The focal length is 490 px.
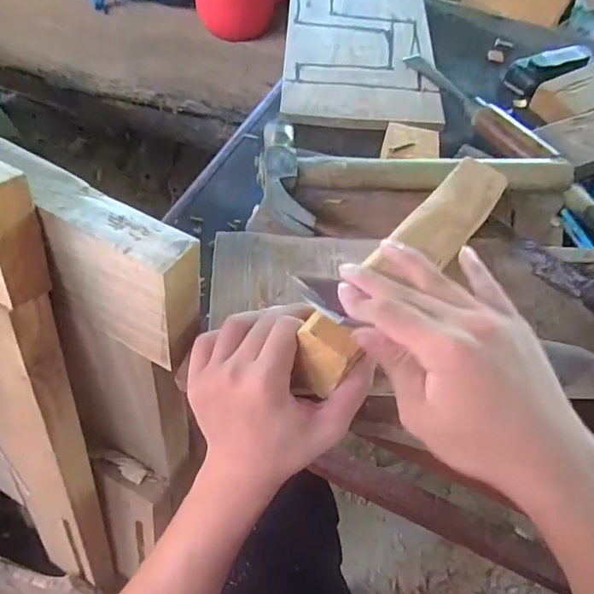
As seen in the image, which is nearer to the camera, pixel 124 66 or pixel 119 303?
pixel 119 303

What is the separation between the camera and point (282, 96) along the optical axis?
1.819ft

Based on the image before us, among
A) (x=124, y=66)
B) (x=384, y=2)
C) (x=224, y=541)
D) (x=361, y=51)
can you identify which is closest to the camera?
(x=224, y=541)

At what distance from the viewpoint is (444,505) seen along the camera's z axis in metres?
0.538

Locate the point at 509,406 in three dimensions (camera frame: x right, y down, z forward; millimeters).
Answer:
(103, 54, 241)

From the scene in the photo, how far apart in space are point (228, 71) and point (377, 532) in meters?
0.947

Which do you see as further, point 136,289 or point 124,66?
point 124,66

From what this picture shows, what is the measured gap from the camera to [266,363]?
0.971 ft

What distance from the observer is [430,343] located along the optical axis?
246mm

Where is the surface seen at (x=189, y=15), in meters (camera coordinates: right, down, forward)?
(-0.203, -0.523, 0.956)

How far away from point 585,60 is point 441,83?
175mm

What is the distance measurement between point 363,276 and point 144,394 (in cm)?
23.5

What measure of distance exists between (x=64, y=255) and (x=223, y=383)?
148 millimetres

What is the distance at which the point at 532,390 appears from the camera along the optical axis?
25.0 cm

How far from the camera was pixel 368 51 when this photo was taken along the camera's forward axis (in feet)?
2.002

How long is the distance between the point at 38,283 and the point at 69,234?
5.7cm

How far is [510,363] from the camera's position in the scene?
0.813 feet

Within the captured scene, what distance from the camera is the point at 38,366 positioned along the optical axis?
0.380 meters

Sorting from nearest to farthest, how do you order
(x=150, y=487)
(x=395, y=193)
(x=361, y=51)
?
(x=395, y=193) → (x=150, y=487) → (x=361, y=51)

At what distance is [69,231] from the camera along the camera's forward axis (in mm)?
313

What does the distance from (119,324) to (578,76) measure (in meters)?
0.555

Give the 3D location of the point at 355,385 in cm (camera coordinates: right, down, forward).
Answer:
(3.7, 5.7, 31.4)
